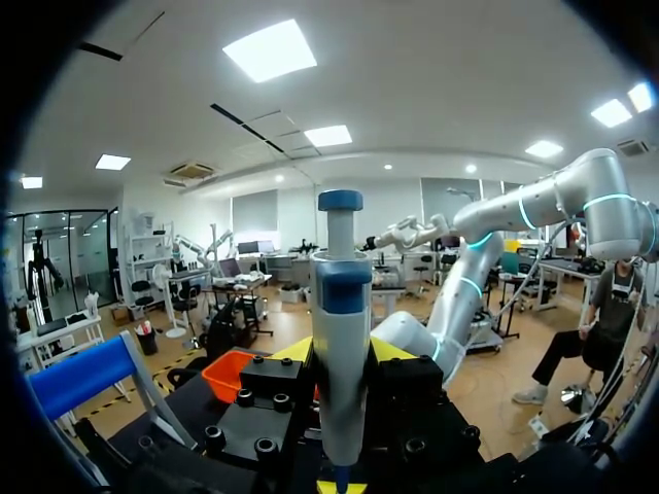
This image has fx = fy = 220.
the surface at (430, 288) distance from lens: 419.1 cm
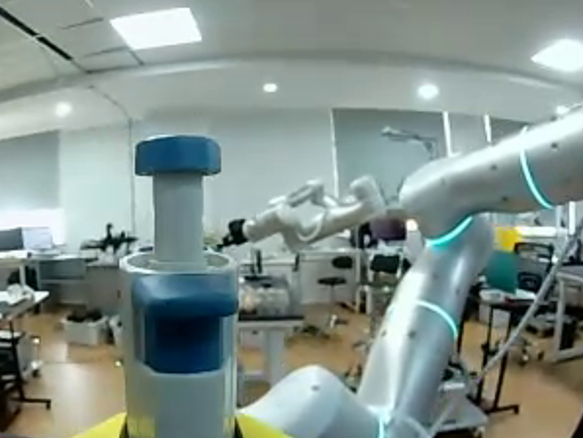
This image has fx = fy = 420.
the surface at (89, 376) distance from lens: 261.4 cm
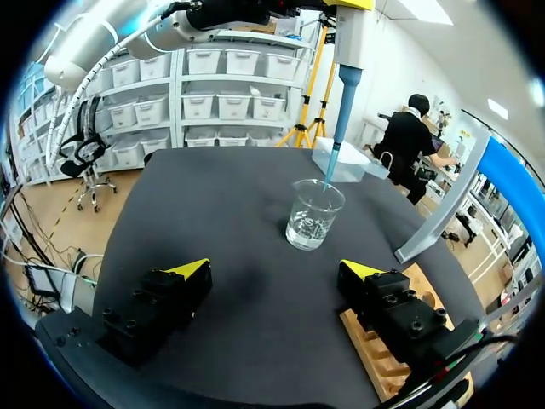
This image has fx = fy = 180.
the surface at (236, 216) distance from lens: 27.8 cm
